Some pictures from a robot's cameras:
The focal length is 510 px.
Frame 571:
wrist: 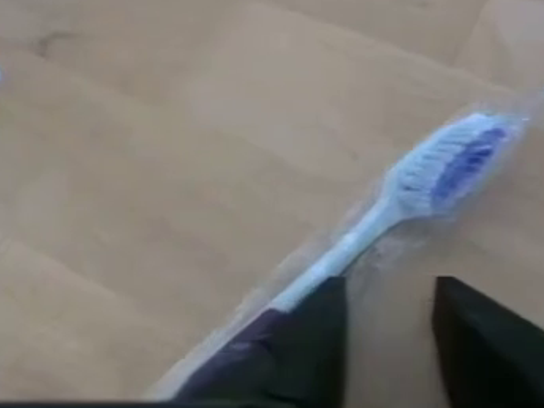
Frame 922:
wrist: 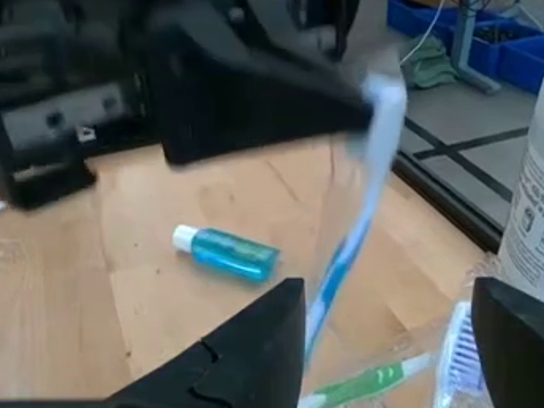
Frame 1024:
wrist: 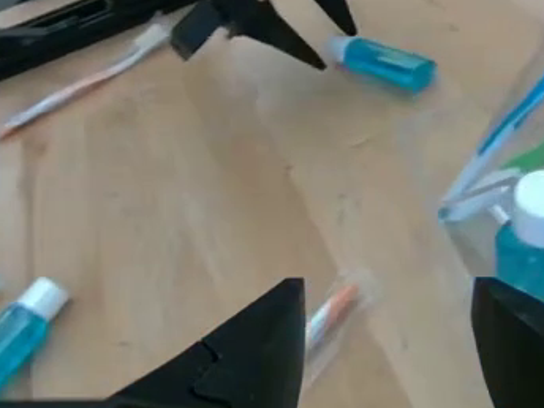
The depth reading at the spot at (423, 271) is 27.6 cm.
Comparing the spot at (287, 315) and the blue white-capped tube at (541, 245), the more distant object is the blue white-capped tube at (541, 245).
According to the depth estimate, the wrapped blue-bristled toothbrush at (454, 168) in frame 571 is 10.0 cm from the camera.
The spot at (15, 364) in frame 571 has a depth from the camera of 10.8 cm.
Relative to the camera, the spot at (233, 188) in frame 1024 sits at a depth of 36.3 cm.
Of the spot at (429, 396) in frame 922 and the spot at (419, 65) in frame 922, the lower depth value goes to the spot at (429, 396) in frame 922.
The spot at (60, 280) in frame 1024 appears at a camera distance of 35.5 cm.
